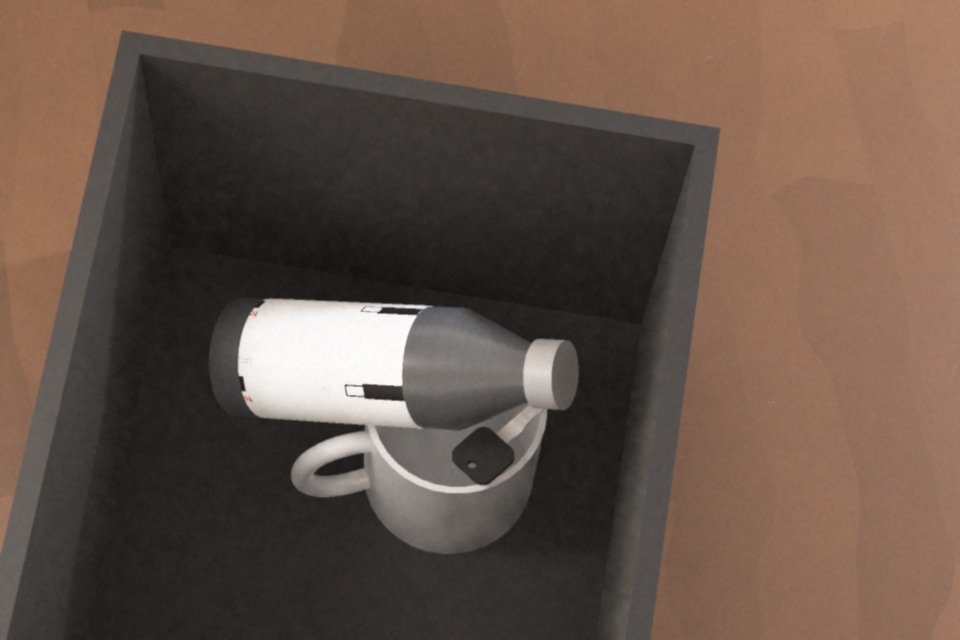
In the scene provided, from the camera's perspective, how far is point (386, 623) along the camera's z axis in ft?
4.158

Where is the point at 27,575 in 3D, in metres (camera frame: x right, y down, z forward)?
(-0.182, 0.103, 1.060)

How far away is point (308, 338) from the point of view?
1160 mm

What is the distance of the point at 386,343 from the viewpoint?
1.144 meters

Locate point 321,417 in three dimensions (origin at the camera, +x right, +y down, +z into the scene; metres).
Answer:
(-0.070, 0.043, 1.172)

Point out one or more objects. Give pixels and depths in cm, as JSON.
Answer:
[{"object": "key", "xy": [491, 448], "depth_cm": 118.9}]

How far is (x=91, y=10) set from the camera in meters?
1.380

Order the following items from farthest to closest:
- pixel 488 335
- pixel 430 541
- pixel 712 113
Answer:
pixel 712 113
pixel 430 541
pixel 488 335

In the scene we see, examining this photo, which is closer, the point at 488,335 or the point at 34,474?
the point at 34,474

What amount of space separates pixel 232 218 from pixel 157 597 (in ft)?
0.612

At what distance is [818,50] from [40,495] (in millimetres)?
531

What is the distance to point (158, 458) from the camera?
1291 mm

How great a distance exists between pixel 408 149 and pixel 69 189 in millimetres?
244

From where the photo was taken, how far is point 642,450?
114.1cm

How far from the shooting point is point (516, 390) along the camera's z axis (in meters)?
1.133

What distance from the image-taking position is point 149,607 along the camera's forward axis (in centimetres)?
126.4

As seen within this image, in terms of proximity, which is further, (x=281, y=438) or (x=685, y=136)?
(x=281, y=438)

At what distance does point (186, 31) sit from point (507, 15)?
0.169 metres
